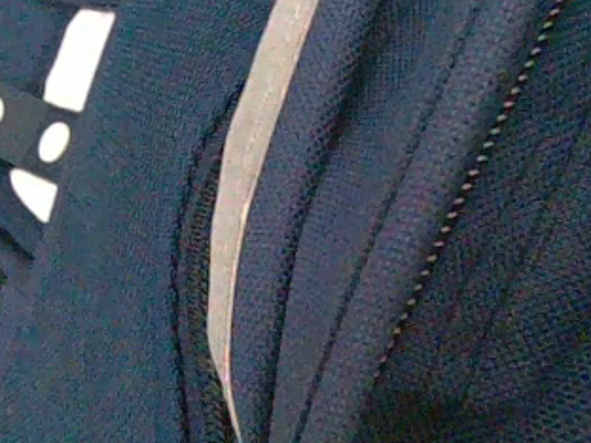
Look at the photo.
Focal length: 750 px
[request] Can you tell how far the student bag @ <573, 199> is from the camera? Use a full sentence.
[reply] The depth of the student bag @ <573, 199> is 0.07 meters.
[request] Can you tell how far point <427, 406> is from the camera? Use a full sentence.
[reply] The depth of point <427, 406> is 0.08 meters.
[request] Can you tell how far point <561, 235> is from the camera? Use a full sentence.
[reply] The depth of point <561, 235> is 0.07 meters.
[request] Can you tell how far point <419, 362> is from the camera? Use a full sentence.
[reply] The depth of point <419, 362> is 0.08 meters.
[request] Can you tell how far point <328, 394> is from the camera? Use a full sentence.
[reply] The depth of point <328, 394> is 0.07 meters.
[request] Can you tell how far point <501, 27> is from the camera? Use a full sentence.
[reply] The depth of point <501, 27> is 0.07 meters.
